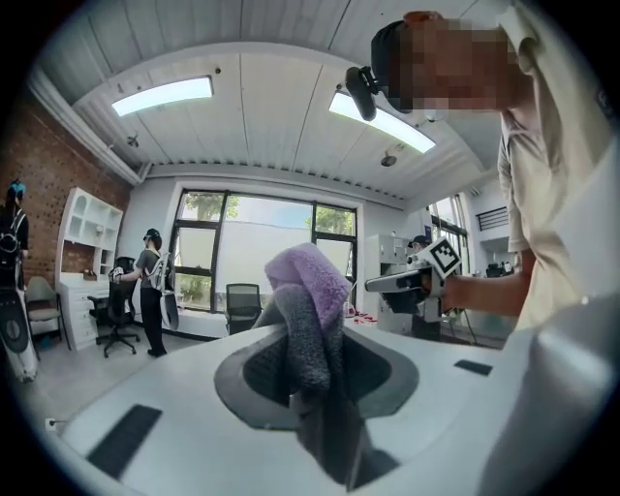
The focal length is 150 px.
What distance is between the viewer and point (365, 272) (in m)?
2.620

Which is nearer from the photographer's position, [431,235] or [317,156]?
[317,156]

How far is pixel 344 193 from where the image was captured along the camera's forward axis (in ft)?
8.904

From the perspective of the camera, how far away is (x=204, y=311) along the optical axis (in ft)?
6.734

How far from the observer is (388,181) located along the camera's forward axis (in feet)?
8.258

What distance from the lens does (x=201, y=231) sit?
7.595ft

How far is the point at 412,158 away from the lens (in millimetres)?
1797

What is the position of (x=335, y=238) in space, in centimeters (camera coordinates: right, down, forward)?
(49.8, -20.3, 296.4)

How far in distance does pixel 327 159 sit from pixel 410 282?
238.4 cm

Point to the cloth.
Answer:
(312, 289)

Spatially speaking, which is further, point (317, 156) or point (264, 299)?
point (264, 299)

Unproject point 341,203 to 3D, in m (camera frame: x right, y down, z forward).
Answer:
(0.637, -0.952, 2.986)

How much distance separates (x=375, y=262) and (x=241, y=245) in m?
2.367

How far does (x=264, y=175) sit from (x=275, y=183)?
234 mm

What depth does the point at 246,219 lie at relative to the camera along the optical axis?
2.560 m

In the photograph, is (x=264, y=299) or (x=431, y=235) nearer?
(x=264, y=299)

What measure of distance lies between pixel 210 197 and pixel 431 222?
555.1 centimetres

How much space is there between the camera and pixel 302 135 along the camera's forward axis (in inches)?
64.86
